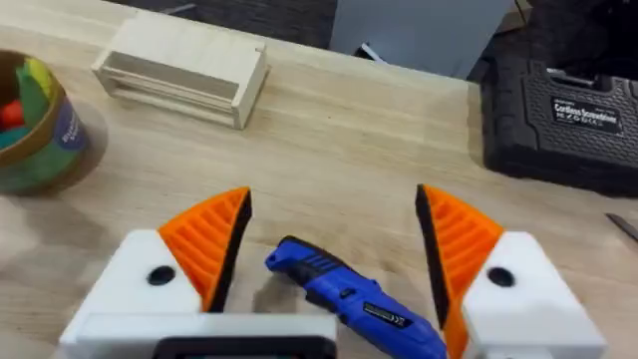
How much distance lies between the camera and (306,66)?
1.780ft

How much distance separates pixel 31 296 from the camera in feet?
1.216

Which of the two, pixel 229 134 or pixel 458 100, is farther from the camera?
pixel 458 100

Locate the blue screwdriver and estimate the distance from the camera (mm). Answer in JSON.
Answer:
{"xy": [348, 293], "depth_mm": 324}

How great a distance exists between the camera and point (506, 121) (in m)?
0.460

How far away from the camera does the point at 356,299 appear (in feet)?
1.054

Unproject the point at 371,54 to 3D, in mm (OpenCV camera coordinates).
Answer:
(208, -518, 1578)

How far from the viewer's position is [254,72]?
1.536 ft

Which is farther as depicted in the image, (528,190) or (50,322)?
(528,190)

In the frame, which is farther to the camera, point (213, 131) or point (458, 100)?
point (458, 100)

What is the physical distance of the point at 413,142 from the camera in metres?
0.502

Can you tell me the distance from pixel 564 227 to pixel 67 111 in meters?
0.601

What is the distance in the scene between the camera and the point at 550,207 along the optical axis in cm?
47.8

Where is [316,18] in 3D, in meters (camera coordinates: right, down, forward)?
(-0.034, -0.782, 1.832)

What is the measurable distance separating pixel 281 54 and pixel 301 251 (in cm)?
32.6

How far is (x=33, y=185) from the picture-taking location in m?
0.387

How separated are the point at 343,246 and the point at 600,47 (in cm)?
217.9

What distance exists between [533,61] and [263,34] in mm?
1460
